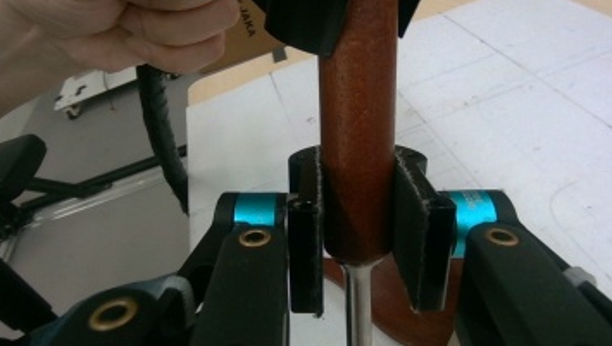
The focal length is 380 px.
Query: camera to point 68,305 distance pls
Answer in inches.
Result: 46.0 in
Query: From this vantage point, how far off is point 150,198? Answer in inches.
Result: 55.5 in
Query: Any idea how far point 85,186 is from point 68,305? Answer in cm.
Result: 52.0 cm
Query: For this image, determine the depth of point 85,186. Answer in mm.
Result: 1519 mm
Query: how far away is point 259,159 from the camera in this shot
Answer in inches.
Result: 15.5 in
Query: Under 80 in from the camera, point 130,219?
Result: Yep
